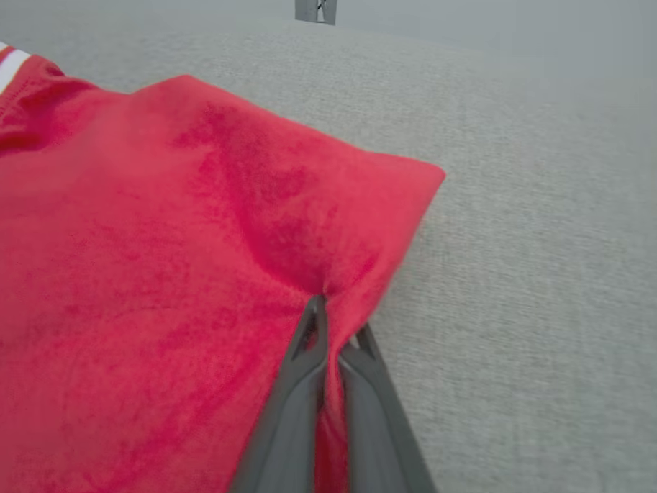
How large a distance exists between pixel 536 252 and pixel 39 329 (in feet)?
0.656

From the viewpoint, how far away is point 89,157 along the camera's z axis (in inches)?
5.96

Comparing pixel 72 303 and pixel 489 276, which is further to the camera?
pixel 489 276

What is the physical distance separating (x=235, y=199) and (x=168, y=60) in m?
0.176

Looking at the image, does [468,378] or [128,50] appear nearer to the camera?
[468,378]

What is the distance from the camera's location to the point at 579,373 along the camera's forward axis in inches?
5.10

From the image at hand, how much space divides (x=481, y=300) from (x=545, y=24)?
610mm

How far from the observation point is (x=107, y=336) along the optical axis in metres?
0.115

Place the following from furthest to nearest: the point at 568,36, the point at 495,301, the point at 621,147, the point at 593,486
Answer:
1. the point at 568,36
2. the point at 621,147
3. the point at 495,301
4. the point at 593,486

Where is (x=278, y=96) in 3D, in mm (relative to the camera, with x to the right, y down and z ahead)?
(-32, -94, 230)

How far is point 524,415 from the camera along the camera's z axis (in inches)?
4.69

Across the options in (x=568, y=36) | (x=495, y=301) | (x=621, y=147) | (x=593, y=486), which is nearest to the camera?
(x=593, y=486)

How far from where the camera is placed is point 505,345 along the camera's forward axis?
0.134 meters

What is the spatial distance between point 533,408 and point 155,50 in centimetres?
31.5

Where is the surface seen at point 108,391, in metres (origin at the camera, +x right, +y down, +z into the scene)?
(-0.065, 0.043, 0.101)

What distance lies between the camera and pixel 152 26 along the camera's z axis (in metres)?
0.295

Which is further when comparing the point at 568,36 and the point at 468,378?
the point at 568,36

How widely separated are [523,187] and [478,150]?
0.115 ft

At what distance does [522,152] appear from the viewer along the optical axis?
0.217 m

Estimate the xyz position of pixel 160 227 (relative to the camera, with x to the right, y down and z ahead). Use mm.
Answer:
(-63, -7, 133)

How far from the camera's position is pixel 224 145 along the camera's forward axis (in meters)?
0.149

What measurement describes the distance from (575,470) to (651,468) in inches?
1.10

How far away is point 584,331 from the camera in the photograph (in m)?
0.141
